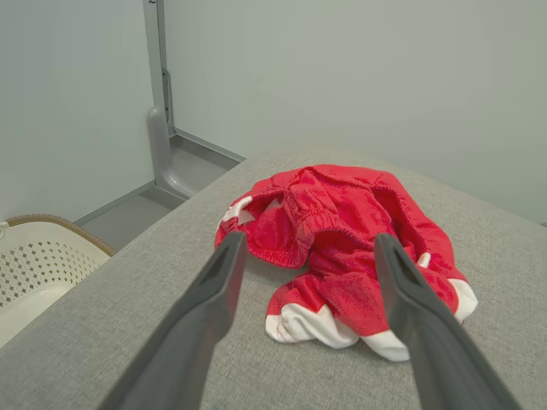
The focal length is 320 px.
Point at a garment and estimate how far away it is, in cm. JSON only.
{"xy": [339, 230], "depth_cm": 19.7}
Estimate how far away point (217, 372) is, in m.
0.18
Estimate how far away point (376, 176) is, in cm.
27.2
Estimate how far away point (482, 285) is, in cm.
26.5
